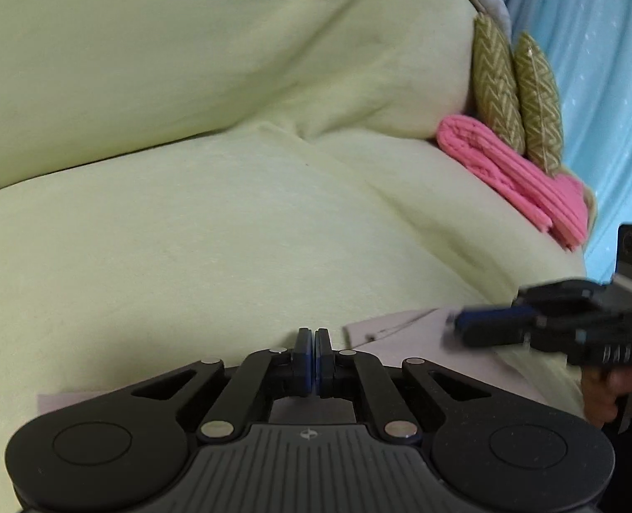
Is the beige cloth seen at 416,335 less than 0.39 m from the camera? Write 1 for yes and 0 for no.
1
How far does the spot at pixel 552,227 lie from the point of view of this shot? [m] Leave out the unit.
0.518
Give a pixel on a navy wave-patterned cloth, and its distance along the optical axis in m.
Not in this picture.
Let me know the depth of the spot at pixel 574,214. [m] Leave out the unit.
0.479
